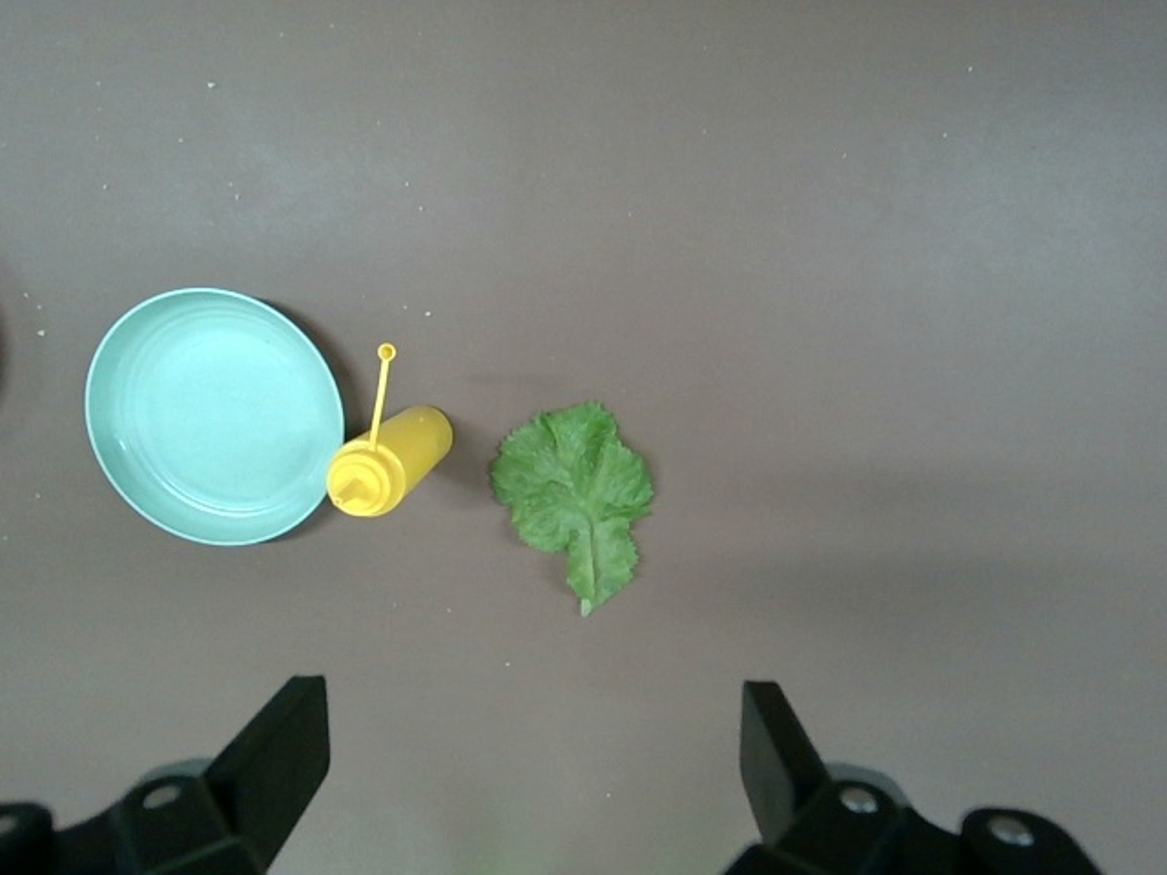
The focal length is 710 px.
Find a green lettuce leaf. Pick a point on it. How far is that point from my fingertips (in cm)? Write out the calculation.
Where the fingertips would meet: at (542, 697), depth ≈ 16.4 cm
Green lettuce leaf: at (573, 487), depth ≈ 55.1 cm
Forward = object depth - fingertip depth = 55.1 - 16.4 = 38.7 cm
Right of the fingertips ≈ -0.1 cm
Down from the fingertips ≈ -2.3 cm
Distance = √(forward² + right² + down²) = √(38.7² + (-0.1)² + (-2.3)²) = 38.8 cm
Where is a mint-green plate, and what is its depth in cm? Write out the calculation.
Location: (212, 400)
Opposite edges: (86, 416), (341, 416)
Span in pixels = 341 - 86 = 255 px
True span ≈ 19.6 cm
Distance from the camera = focal length · true span / span in pixels = 710 · 19.6 / 255 = 54.6 cm
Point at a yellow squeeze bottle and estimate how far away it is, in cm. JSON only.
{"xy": [383, 463], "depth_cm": 41.1}
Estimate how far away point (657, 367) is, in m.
0.541
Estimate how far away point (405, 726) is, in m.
0.608
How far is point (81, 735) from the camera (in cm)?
61.7
